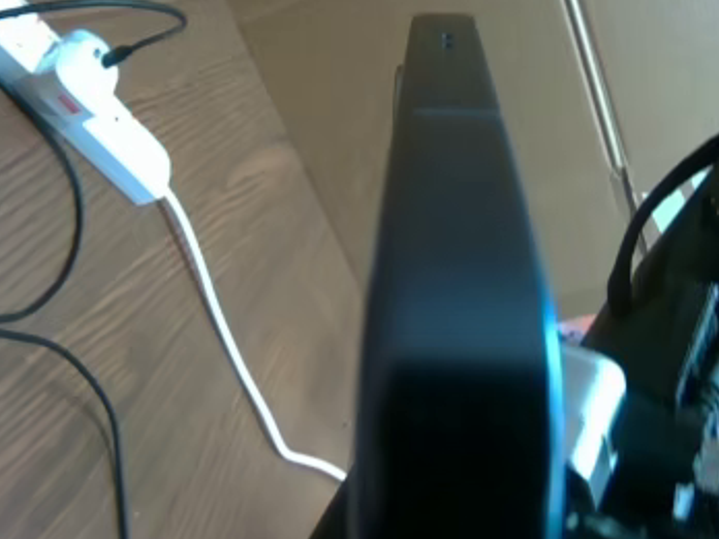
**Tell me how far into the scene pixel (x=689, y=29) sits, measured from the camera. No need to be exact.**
0.85 m

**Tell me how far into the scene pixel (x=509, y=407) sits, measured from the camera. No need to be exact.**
0.05 m

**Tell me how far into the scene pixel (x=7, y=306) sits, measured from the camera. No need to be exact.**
0.45 m

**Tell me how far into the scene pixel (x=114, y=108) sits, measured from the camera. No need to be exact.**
0.57 m

